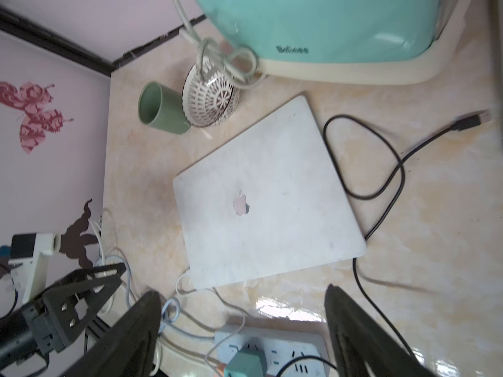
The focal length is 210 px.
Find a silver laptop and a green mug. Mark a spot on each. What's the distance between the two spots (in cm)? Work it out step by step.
Silver laptop: at (266, 214), depth ≈ 32.8 cm
Green mug: at (165, 98), depth ≈ 38.5 cm
Difference across the image ≈ 25.8 cm
Depth difference = 38.5 - 32.8 = 5.7 cm
Distance = √(difference across the image² + depth difference²) = √(25.8² + 5.7²) = 26.4 cm
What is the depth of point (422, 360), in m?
0.227
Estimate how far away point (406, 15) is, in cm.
16.3
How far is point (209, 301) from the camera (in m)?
0.394
